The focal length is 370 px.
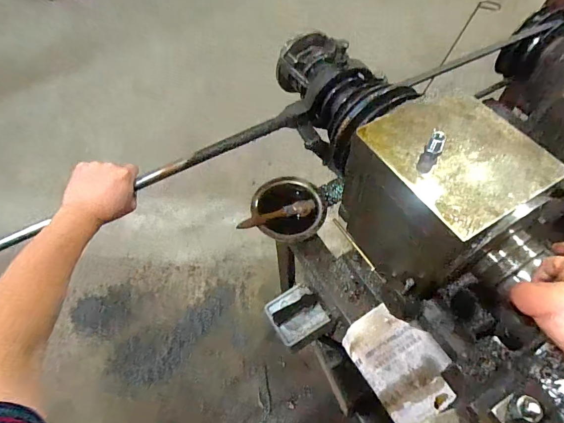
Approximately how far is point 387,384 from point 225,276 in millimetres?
941

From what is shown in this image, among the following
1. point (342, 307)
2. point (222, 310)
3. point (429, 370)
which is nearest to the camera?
point (429, 370)

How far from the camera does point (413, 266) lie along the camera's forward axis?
1.532 feet

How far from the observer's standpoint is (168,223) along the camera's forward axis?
1.55 metres

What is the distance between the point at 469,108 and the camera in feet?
1.44

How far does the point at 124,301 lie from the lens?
138.6 cm

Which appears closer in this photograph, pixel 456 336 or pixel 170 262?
pixel 456 336

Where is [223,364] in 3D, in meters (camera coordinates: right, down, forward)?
(-0.202, 0.528, 1.259)

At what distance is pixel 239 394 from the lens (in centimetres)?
120.2

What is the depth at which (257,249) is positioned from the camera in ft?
4.74

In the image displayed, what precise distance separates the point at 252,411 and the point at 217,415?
0.12 meters

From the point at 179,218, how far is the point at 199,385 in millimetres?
674

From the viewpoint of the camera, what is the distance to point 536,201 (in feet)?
1.23

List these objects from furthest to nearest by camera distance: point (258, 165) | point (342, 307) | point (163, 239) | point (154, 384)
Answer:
1. point (258, 165)
2. point (163, 239)
3. point (154, 384)
4. point (342, 307)

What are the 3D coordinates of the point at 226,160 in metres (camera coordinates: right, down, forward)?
(-0.253, -0.231, 1.673)

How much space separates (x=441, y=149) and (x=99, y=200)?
0.41m

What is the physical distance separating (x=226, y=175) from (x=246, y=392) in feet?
3.02

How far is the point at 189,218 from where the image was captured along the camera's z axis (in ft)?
5.13

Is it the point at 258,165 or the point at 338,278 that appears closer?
the point at 338,278

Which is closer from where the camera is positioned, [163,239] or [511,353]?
[511,353]

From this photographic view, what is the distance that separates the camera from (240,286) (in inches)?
55.53

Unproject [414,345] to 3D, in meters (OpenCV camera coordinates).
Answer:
(0.199, 0.202, 0.553)

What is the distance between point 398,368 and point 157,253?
1.15m
